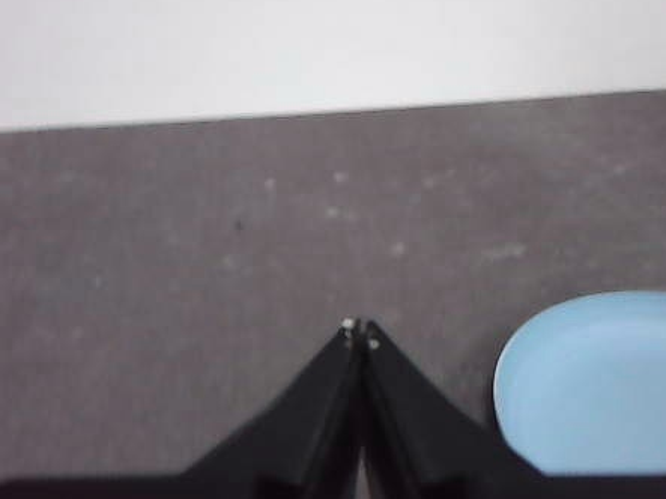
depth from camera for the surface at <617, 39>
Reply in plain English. Measured from the camera, the surface at <617, 39> is 786 mm away.
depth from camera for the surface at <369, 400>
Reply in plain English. Measured from the camera, the surface at <369, 400> is 107 mm away.
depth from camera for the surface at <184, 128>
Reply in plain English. Measured from the camera, the surface at <184, 128> is 745 mm away.
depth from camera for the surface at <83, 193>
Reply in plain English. Measured from the camera, the surface at <83, 193> is 602 mm away.
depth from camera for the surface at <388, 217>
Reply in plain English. Measured from the camera, the surface at <388, 217> is 551 mm away.
